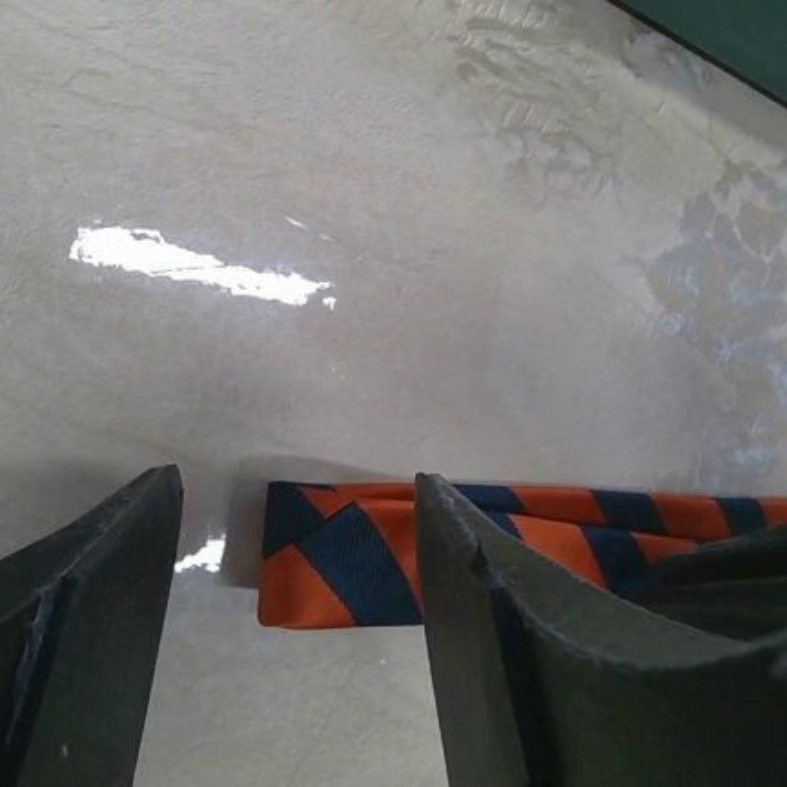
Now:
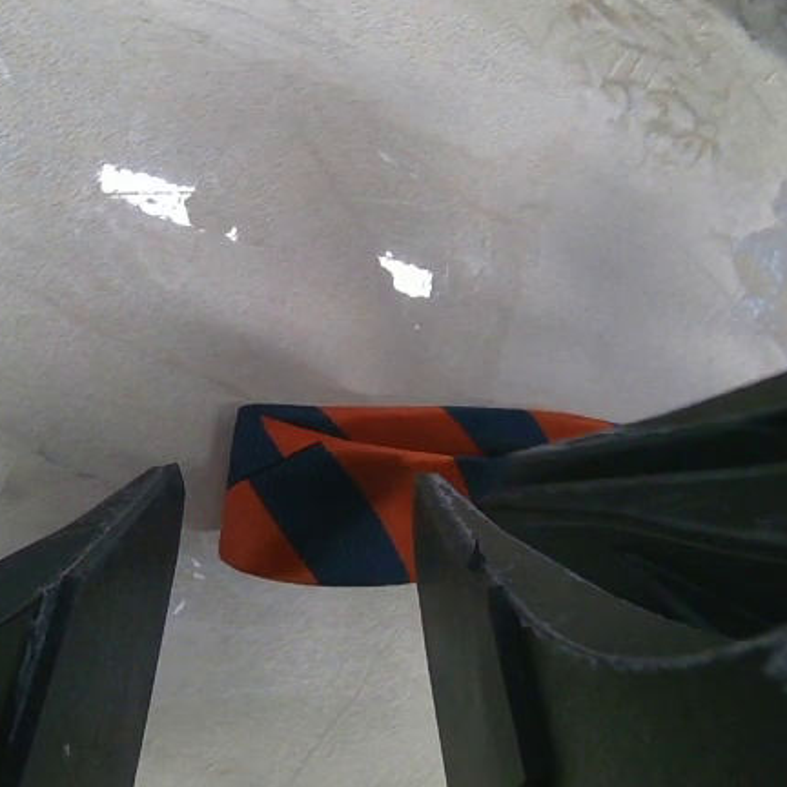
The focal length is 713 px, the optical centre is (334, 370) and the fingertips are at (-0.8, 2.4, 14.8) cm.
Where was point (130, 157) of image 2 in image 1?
[51, 250]
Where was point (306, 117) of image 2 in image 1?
[216, 195]
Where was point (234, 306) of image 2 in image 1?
[163, 375]
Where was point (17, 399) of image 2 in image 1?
out of view
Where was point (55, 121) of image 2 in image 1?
out of view
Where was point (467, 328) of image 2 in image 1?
[392, 370]
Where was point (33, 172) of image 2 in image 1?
out of view
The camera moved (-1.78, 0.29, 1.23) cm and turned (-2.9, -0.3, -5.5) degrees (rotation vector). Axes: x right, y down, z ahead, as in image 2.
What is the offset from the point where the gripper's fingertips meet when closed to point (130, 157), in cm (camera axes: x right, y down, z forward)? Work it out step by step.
In image 1: (51, 250)
Lens distortion: small
Corrected for the turn = (51, 250) rotated by (2.9, 0.3, 5.5) degrees = (67, 186)
Parallax in x = 67 − 130 = -63 px
Pixels from centre = 67 − 334 = -267 px
Depth = (focal length × move right − pixels from centre × move ahead) ÷ parallax = (713 × (-1.78) − (-267) × 1.23) ÷ (-63) = (-1269.14 − (-328.41)) ÷ (-63) = -940.73 ÷ (-63) = 14.9 cm
Right of the camera = (x − centre x) × depth ÷ focal length = (130 − 334) × 14.9 ÷ 713 = -4.3 cm
Down from the camera = (y − centre y) × depth ÷ focal length = (157 − 370) × 14.9 ÷ 713 = -4.5 cm
From the fingertips = (right, down, depth) − fingertips = (-4.3, -4.5, 14.9) − (-0.8, 2.4, 14.8) = (-3.5, -6.9, 0.1) cm
Between the fingers? no
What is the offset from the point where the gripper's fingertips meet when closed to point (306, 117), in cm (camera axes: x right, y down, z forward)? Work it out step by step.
In image 1: (216, 195)
Lens distortion: small
Corrected for the turn = (216, 195) rotated by (2.9, 0.3, 5.5) degrees = (237, 146)
Parallax in x = 237 − 306 = -69 px
Pixels from centre = 237 − 334 = -97 px
Depth = (focal length × move right − pixels from centre × move ahead) ÷ parallax = (713 × (-1.78) − (-97) × 1.23) ÷ (-69) = (-1269.14 − (-119.31)) ÷ (-69) = -1149.83 ÷ (-69) = 16.7 cm
Right of the camera = (x − centre x) × depth ÷ focal length = (306 − 334) × 16.7 ÷ 713 = -0.7 cm
Down from the camera = (y − centre y) × depth ÷ focal length = (117 − 370) × 16.7 ÷ 713 = -5.9 cm
From the fingertips = (right, down, depth) − fingertips = (-0.7, -5.9, 16.7) − (-0.8, 2.4, 14.8) = (0.1, -8.3, 1.9) cm
Between the fingers? no
